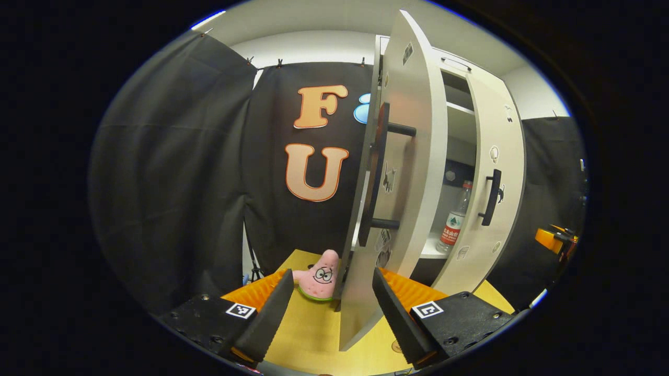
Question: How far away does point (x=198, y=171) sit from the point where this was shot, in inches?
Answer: ~21.1 inches

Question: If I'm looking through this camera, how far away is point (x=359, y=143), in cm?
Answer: ~77.2 centimetres

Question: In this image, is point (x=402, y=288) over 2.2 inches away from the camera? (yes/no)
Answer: yes

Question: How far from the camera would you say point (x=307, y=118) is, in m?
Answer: ~0.802 metres

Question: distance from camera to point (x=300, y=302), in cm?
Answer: ~46.1 centimetres

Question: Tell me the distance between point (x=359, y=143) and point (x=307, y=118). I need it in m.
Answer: ~0.314 metres

